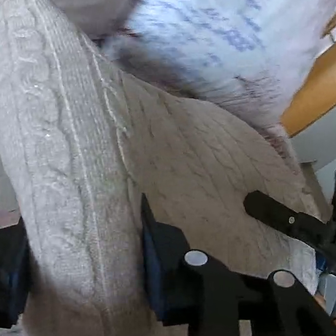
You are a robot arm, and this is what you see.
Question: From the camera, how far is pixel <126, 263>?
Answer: 0.097 m

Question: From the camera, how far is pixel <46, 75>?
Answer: 0.101 m

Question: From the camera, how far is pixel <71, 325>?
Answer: 0.086 m

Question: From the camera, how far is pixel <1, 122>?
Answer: 0.097 m

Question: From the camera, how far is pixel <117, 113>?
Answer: 0.111 m

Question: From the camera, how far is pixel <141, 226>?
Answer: 0.106 m

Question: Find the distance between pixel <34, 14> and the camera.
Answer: 0.111 m

